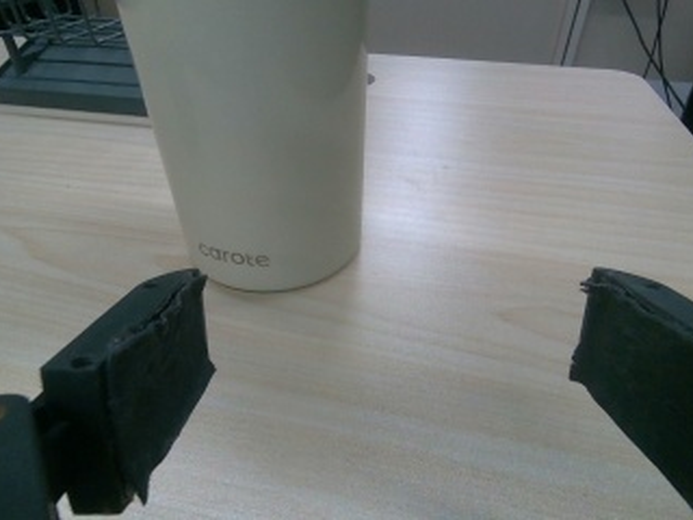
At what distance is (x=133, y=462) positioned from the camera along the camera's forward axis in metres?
0.067

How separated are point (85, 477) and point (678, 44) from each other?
1.712 m

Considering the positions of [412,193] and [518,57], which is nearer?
[412,193]

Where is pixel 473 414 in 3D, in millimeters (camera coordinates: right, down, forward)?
(39, 48, 145)

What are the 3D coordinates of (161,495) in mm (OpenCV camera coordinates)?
(-49, 63, 125)

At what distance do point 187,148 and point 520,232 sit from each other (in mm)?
152

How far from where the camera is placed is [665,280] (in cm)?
19.5

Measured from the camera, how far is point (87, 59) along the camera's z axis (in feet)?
1.182

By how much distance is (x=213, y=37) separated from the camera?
12.9 cm

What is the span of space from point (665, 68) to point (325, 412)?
165.0cm

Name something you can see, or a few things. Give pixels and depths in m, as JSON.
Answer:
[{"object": "wooden table", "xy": [494, 196], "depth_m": 0.248}]

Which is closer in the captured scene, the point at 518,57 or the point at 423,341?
the point at 423,341

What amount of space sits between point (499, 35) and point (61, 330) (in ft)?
5.209

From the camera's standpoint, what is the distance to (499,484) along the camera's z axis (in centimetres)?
12.8

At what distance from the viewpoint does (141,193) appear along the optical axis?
250 millimetres

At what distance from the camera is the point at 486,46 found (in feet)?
4.886

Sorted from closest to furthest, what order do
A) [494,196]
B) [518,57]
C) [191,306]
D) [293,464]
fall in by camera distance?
[191,306]
[293,464]
[494,196]
[518,57]

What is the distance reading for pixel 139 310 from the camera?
7.5 centimetres
